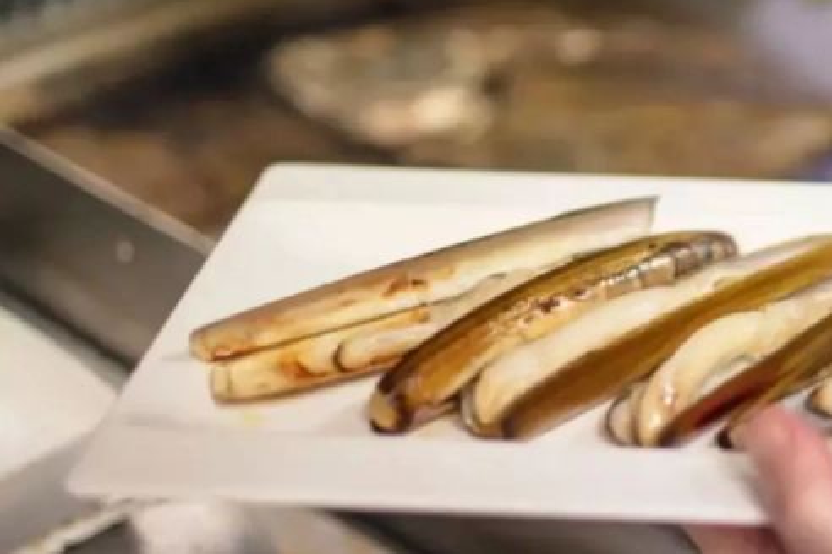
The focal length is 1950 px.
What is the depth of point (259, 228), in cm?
55.2
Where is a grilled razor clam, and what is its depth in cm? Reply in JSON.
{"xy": [423, 279], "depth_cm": 50.7}
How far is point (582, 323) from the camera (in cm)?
48.0
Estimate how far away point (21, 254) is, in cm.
66.1
